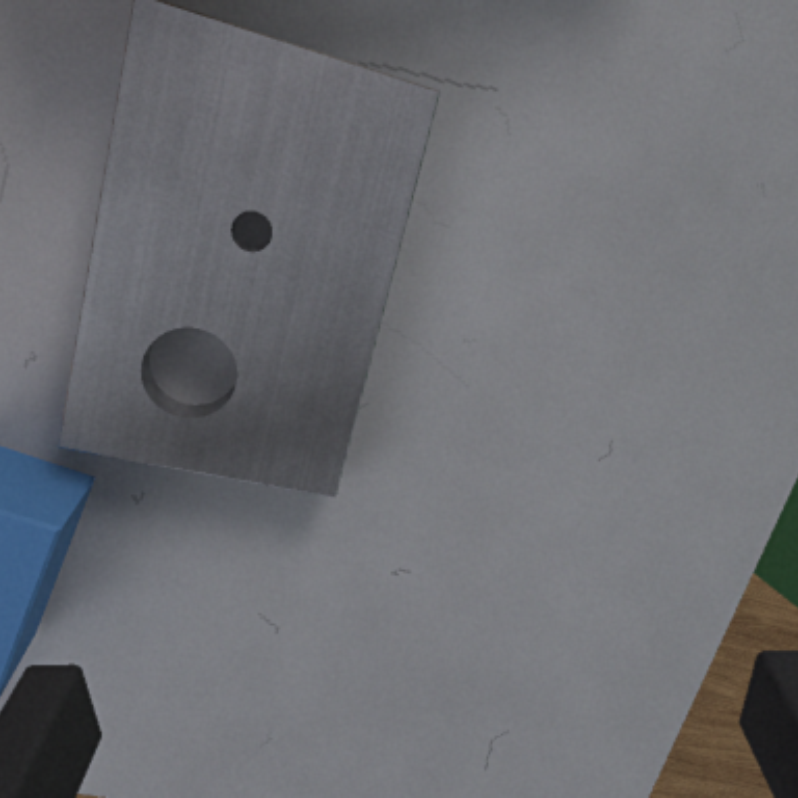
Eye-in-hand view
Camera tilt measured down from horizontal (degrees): 73°
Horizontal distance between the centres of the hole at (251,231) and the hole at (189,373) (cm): 3.5 centimeters
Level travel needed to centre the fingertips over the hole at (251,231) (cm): 7.6 centimeters
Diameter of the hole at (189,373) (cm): 2.1 centimeters
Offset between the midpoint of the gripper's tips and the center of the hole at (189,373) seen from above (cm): 5.8 centimeters
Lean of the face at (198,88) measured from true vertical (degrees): 90°
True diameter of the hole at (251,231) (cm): 0.9 centimeters
